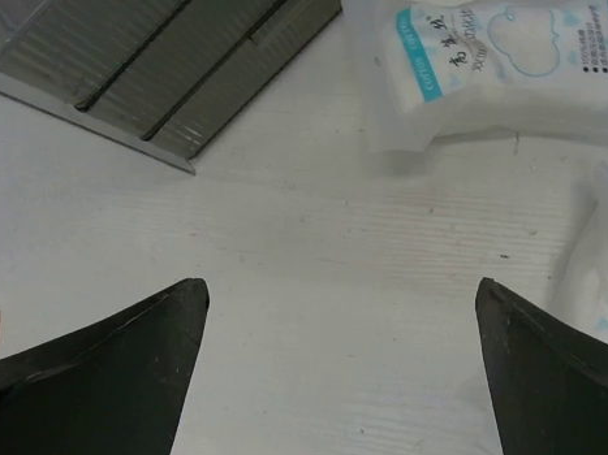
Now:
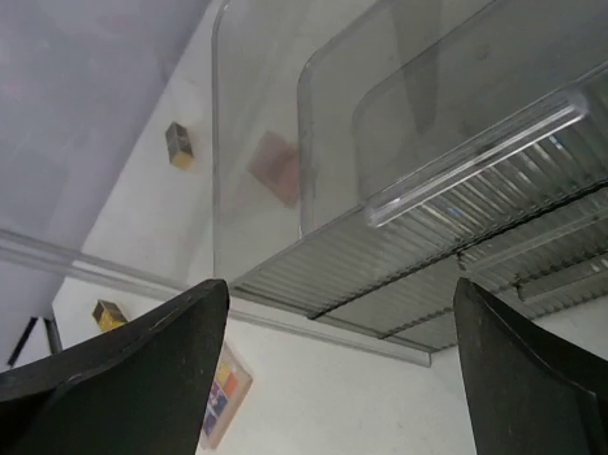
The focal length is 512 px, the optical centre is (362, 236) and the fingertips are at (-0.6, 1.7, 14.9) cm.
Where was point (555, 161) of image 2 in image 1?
out of view
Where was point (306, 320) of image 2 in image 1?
[75, 111]
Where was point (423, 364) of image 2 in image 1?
[189, 171]
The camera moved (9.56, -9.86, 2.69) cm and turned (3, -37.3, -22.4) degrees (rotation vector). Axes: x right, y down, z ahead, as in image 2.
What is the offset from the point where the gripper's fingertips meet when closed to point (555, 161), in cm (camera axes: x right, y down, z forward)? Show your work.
Same point in image 1: out of view, so can't triangulate
Depth by eye ≈ 14.7 cm
Right of the camera = (x − centre x) × depth ÷ focal length = (555 − 362) × 14.7 ÷ 512 = 5.5 cm
Down from the camera = (y − centre y) × depth ÷ focal length = (161 − 236) × 14.7 ÷ 512 = -2.2 cm
Offset = (right, down, depth) − fingertips = (5.5, -2.2, 14.7) − (-0.6, 1.7, 14.9) = (6.1, -3.9, -0.2) cm
Between the fingers? no
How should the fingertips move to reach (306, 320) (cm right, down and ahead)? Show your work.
Same point in image 1: (75, 111)
Lens distortion: small
Without the rotation = (75, 111) rotated by (-3, 37.3, 22.4) degrees = (483, 123)
Parallax in y = 123 − 320 = -197 px
Pixels from centre = 123 − 236 = -113 px
Depth = (focal length × move down − pixels from centre × move ahead) ÷ parallax = (512 × (-9.86) − (-113) × 2.69) ÷ (-197) = (-5048.32 − (-303.97)) ÷ (-197) = -4744.35 ÷ (-197) = 24.1 cm
Right of the camera = (x − centre x) × depth ÷ focal length = (306 − 362) × 24.1 ÷ 512 = -2.6 cm
Down from the camera = (y − centre y) × depth ÷ focal length = (320 − 236) × 24.1 ÷ 512 = 4.0 cm
Offset = (right, down, depth) − fingertips = (-2.6, 4.0, 24.1) − (-0.6, 1.7, 14.9) = (-2.0, 2.3, 9.2) cm
Between the fingers? no
